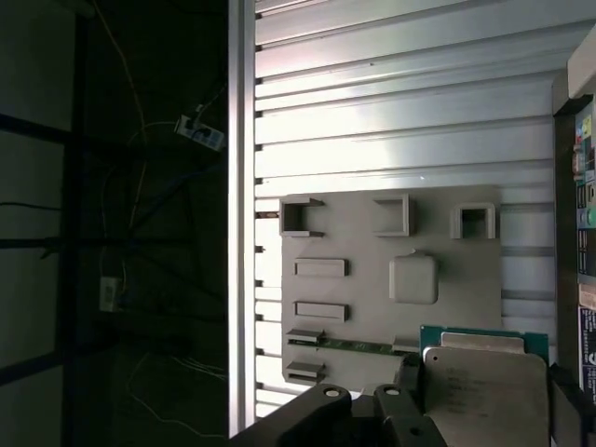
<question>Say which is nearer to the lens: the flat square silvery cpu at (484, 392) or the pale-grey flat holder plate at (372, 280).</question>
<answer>Of the flat square silvery cpu at (484, 392) and the pale-grey flat holder plate at (372, 280), the camera is closer to the flat square silvery cpu.</answer>
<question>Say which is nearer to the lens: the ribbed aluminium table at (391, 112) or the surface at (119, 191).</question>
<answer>Of the ribbed aluminium table at (391, 112) and the surface at (119, 191), the camera is closer to the ribbed aluminium table at (391, 112).</answer>
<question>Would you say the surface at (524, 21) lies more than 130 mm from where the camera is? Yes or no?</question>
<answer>Yes</answer>
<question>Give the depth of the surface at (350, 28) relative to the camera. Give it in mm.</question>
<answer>From the lens, the surface at (350, 28) is about 361 mm away.</answer>
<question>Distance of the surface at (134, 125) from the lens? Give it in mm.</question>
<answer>The depth of the surface at (134, 125) is 1467 mm.</answer>
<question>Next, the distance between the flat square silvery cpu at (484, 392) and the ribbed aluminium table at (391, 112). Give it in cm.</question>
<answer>The vector from the flat square silvery cpu at (484, 392) to the ribbed aluminium table at (391, 112) has a length of 27.2 cm.</answer>
